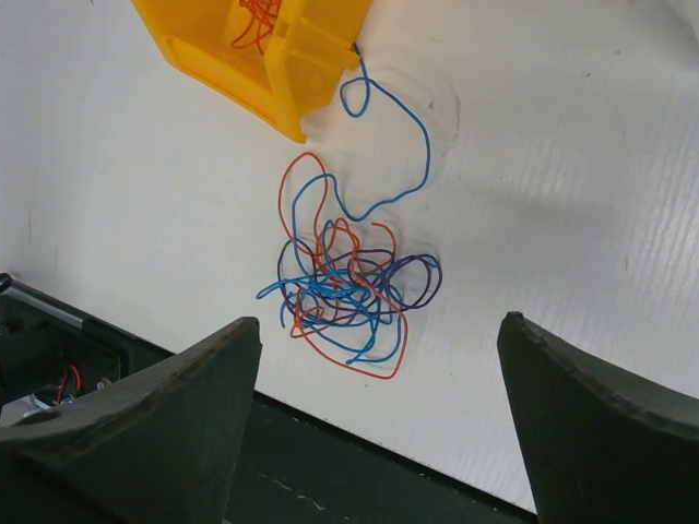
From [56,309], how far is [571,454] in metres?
0.518

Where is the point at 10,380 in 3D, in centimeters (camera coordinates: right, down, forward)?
(-30.9, 10.8, 45.0)

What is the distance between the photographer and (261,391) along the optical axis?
1.238 ft

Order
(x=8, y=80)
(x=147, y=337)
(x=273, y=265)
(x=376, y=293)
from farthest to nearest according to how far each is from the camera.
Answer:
(x=8, y=80) > (x=147, y=337) > (x=273, y=265) > (x=376, y=293)

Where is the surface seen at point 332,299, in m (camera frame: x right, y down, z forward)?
(-0.011, 0.026, 0.329)

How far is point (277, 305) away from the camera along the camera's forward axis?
355 millimetres

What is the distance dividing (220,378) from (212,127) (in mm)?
283

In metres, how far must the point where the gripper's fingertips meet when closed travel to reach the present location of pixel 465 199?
0.153

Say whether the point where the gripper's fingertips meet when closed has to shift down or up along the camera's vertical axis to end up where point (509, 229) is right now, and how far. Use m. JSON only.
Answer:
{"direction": "up", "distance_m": 0.038}

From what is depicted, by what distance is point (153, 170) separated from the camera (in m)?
0.393

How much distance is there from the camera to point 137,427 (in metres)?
0.077

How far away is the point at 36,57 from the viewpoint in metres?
0.436

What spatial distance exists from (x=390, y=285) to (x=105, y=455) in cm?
24.7

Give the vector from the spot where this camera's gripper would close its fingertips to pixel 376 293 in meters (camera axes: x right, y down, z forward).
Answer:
(0.009, 0.001, 0.164)

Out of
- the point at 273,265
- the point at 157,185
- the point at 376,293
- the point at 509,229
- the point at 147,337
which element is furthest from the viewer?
the point at 147,337

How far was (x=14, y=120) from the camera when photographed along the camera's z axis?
1.530ft

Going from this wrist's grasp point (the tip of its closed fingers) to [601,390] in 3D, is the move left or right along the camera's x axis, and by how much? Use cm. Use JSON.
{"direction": "right", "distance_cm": 3.6}

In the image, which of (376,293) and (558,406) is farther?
(376,293)

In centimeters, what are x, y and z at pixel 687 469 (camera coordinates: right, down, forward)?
(4.2, 2.6, 5.5)

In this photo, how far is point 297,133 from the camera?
0.935 ft

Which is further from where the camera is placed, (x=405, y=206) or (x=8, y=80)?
(x=8, y=80)

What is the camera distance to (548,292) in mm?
263

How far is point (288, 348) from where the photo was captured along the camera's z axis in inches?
14.08

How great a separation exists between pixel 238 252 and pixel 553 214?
22.6 centimetres

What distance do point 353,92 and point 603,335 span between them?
0.209 metres

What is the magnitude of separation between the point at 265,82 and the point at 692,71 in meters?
0.227

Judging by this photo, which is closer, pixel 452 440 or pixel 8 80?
pixel 452 440
